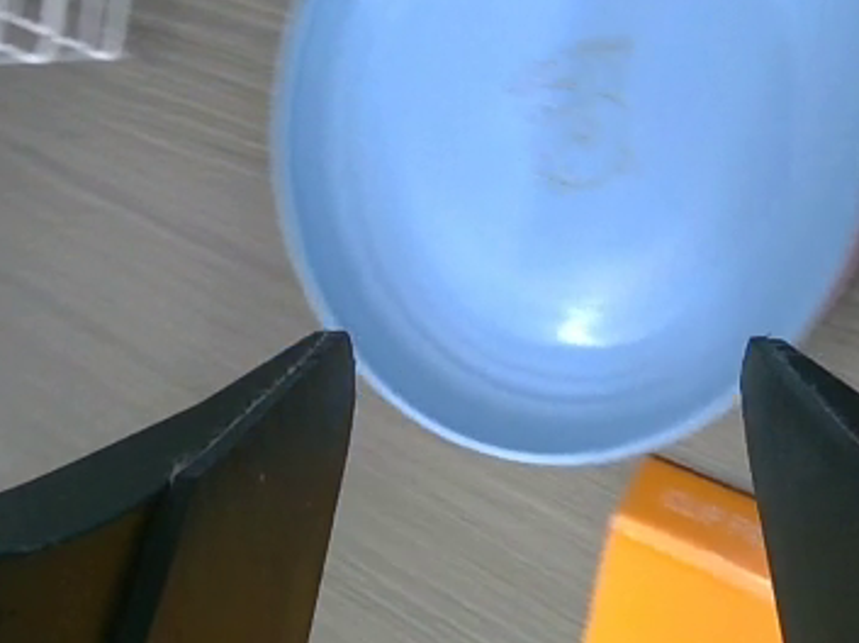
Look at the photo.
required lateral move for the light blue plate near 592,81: right
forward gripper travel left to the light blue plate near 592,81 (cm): 13.7
